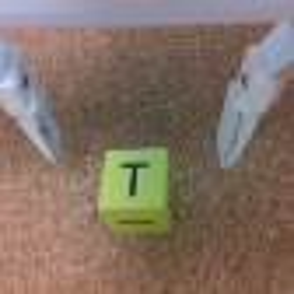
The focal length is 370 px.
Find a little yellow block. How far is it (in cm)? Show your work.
Pixel: (138, 190)
Edge pixels: (99, 190), (169, 190)
Size in pixels = 169 - 99 = 70 px
Actual size ≈ 3.5 cm
Depth = focal length × actual size / size in pixels = 370 × 3.5 / 70 = 18.5 cm
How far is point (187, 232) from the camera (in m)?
0.20
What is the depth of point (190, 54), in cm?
28.4
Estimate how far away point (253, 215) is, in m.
0.20
